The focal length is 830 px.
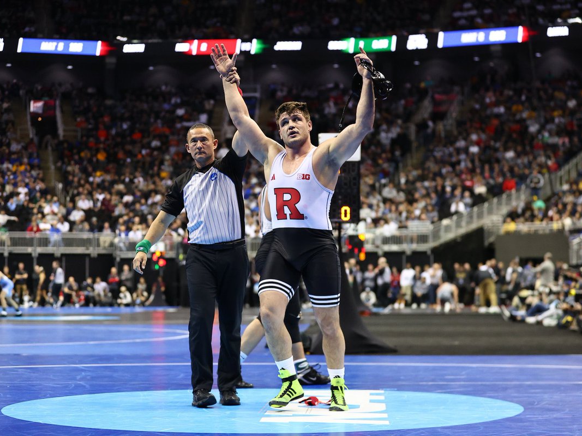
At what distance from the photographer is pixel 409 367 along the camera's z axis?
1002 cm

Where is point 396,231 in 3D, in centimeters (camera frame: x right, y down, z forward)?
(393, 50, 3115)

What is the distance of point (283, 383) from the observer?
20.6ft

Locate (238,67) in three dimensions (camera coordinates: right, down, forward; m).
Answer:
(-2.83, -8.06, 44.58)

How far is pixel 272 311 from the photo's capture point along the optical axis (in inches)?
244

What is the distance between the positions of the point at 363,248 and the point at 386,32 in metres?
24.6

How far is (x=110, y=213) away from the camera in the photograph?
3277 cm

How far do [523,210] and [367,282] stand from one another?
6.42 m

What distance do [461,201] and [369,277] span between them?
208 inches

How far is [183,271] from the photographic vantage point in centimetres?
2885

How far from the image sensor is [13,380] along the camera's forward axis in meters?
8.12

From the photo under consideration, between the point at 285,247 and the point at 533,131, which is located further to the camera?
the point at 533,131

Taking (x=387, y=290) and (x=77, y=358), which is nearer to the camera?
(x=77, y=358)

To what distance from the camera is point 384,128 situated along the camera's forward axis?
40.2 meters

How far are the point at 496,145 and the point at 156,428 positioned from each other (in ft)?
106

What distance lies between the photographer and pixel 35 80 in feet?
140

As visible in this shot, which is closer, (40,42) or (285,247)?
(285,247)

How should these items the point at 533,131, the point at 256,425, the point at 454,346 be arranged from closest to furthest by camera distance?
the point at 256,425
the point at 454,346
the point at 533,131

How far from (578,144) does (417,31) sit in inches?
422

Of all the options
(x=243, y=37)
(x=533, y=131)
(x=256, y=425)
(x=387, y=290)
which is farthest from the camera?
(x=243, y=37)

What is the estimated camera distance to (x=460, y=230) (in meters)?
31.5

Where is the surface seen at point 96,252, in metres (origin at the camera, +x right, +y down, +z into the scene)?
(-7.23, 1.27, 31.03)

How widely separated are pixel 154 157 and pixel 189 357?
1108 inches
